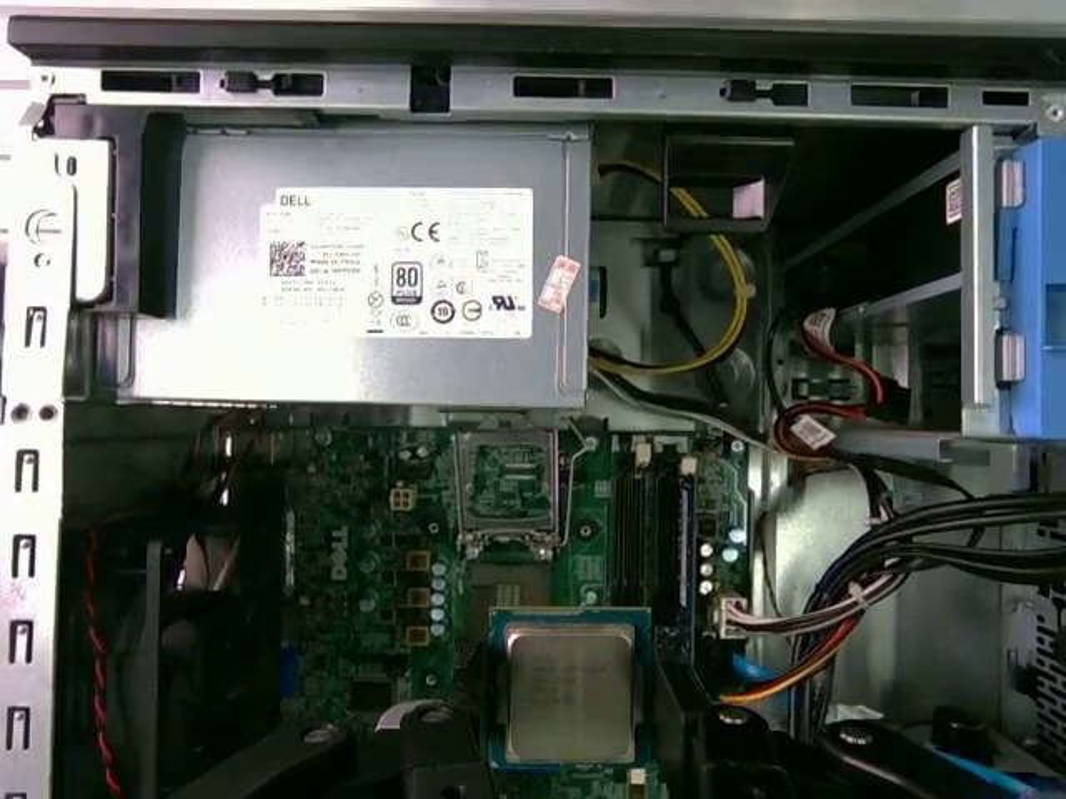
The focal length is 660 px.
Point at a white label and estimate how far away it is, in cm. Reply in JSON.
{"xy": [358, 268], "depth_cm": 18.6}
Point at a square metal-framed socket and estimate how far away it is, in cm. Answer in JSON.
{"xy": [505, 483], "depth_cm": 32.4}
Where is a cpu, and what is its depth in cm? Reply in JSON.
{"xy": [568, 689], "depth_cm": 15.0}
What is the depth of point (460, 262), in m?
0.19
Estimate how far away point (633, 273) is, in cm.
33.8
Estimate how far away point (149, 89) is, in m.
0.18
